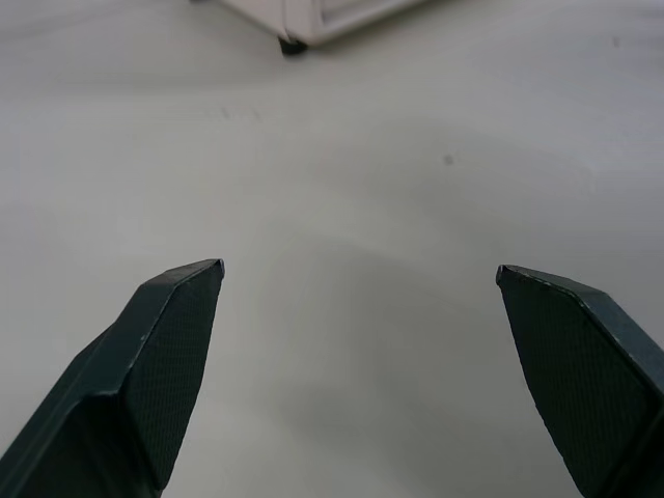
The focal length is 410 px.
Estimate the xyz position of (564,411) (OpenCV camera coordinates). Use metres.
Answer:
(0.042, 0.029, 0.073)

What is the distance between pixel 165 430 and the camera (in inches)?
2.61

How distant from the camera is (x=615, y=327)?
6.5 centimetres

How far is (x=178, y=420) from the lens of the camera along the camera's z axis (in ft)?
0.234

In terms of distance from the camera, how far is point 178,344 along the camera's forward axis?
0.072 m

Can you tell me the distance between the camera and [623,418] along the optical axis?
60mm

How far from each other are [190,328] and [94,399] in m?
0.024

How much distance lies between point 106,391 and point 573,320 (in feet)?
0.248

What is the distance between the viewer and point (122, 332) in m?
0.064

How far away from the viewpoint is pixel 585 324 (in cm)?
6.9

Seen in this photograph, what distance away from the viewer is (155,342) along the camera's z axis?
0.209 ft

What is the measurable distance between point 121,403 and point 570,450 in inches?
2.91

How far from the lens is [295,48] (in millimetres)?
281

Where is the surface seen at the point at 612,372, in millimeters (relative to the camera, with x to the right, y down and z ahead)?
(43, 19, 62)

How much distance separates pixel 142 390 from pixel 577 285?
0.079m

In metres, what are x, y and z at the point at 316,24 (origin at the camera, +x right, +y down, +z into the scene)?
(-0.009, -0.136, 0.245)
